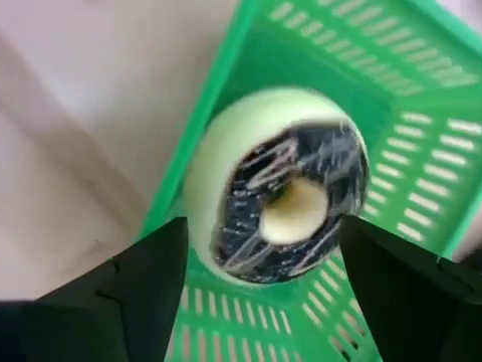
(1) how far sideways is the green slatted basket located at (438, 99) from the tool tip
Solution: right by 2.9 inches
